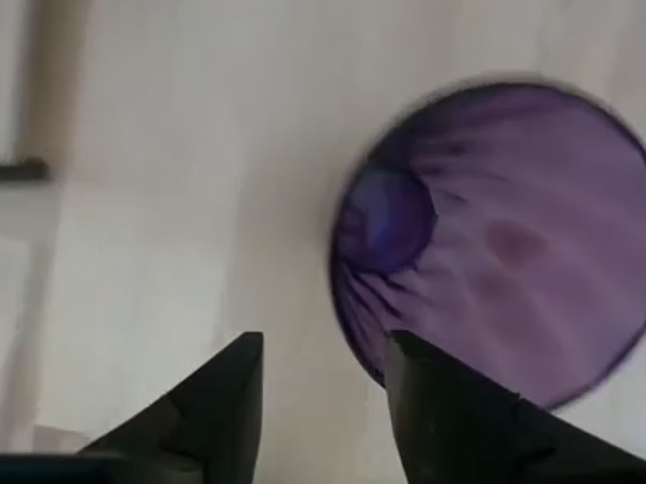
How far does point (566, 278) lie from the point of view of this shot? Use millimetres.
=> Looks like 309mm.
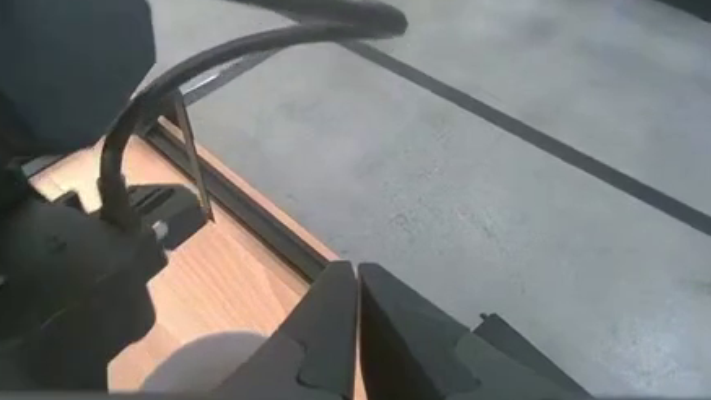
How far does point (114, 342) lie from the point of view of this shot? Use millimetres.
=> Looks like 155mm.
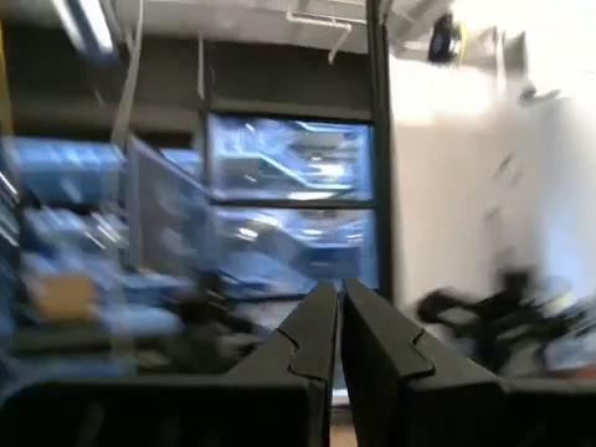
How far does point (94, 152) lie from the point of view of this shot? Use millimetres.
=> Looks like 3122mm.
